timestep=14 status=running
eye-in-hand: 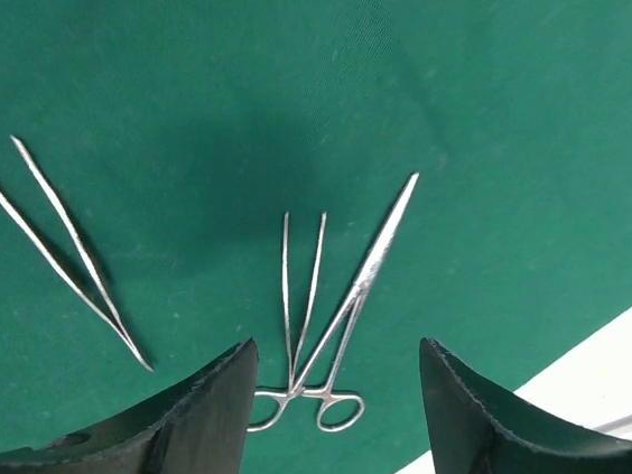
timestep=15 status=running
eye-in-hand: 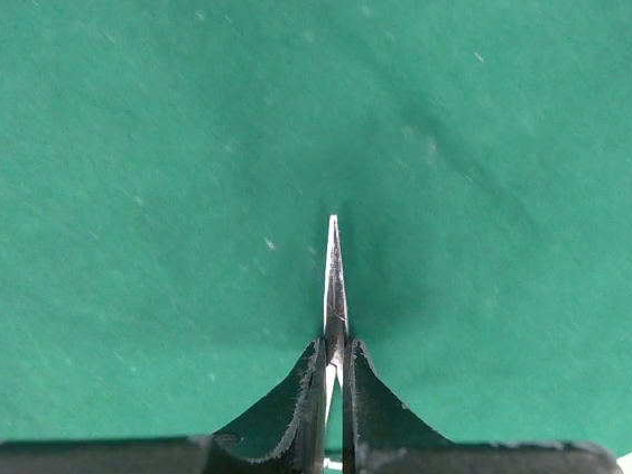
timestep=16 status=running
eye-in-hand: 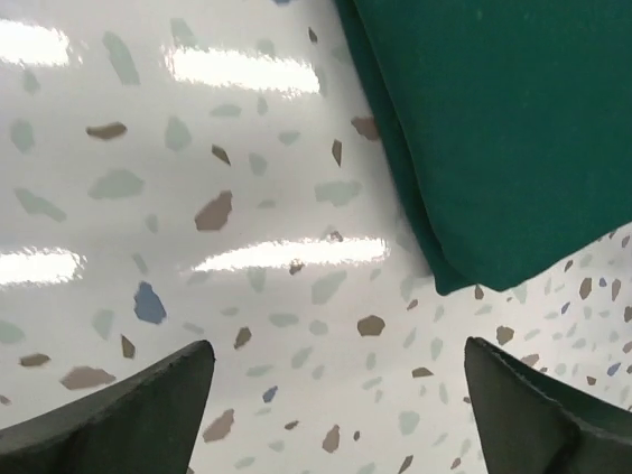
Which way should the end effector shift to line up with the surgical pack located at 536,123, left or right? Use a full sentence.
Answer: Relative to the end effector, the surgical pack located at 536,123 falls on the right.
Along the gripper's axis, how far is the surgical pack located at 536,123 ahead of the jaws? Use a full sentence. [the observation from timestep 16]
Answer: Along where the gripper points, the separation between its tips and the surgical pack located at 536,123 is 0.133 m.
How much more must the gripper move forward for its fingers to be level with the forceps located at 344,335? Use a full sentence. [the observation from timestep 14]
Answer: The approach-axis offset between the TCP and the forceps located at 344,335 is 0.039 m.
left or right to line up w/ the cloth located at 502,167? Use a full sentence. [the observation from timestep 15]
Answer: To reach the cloth located at 502,167, the hand has to go right.
